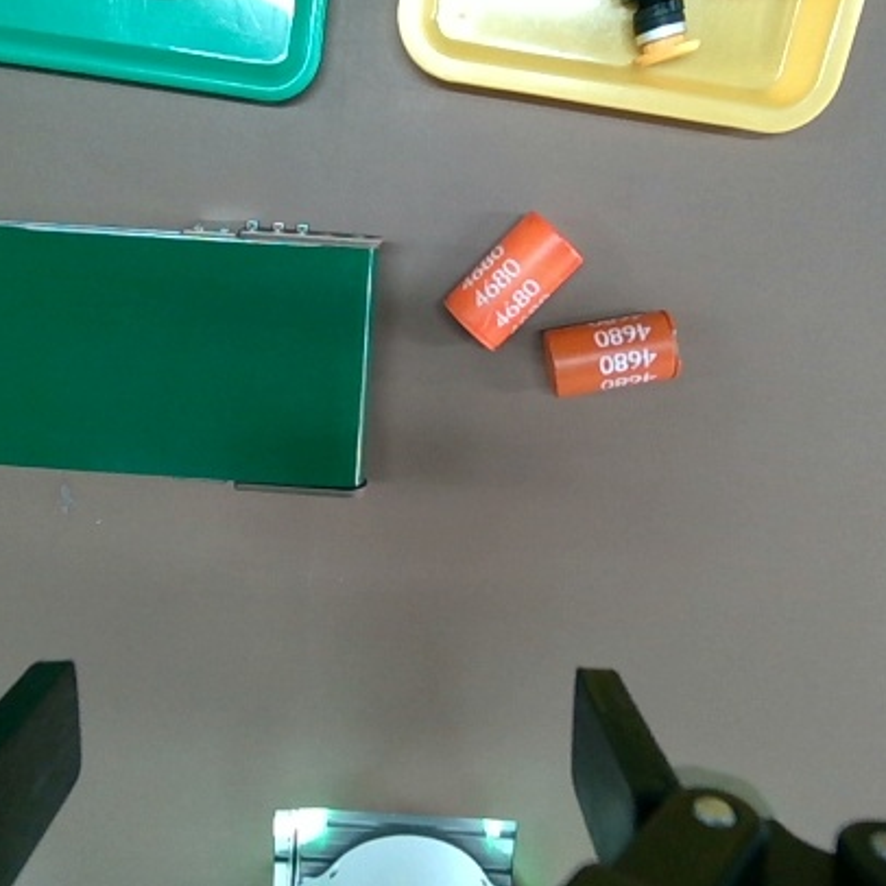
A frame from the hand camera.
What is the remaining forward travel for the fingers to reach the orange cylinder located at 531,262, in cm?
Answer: 36.5 cm from the fingertips.
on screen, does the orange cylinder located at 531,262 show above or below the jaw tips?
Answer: In the camera image, the orange cylinder located at 531,262 is above the jaw tips.
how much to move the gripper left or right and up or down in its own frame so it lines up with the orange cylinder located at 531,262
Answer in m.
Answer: Move the gripper 0.101 m to the right and 0.090 m up.
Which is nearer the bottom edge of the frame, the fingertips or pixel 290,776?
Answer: Pixel 290,776 is nearer the bottom of the frame than the fingertips.
